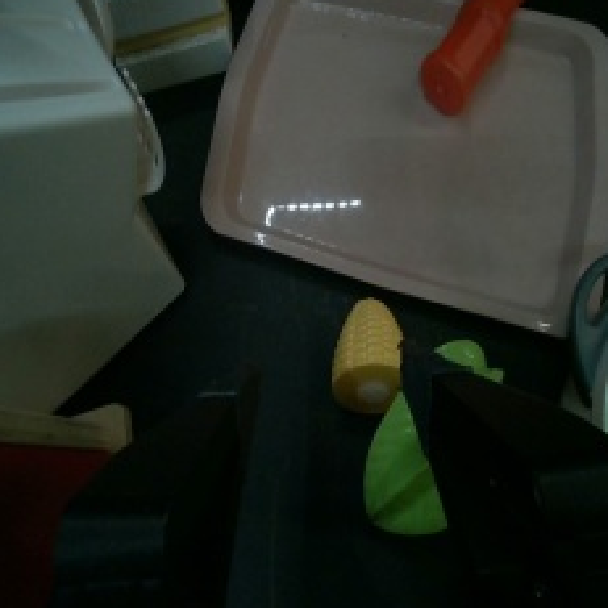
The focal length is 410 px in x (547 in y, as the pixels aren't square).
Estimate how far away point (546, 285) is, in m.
0.215
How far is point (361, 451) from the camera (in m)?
0.203
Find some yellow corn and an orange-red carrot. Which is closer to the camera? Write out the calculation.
Yellow corn: pixel (367, 359), depth: about 17.3 cm
Orange-red carrot: pixel (475, 38), depth: about 22.1 cm
Depths: 17.3 < 22.1
Answer: yellow corn
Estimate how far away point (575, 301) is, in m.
0.164
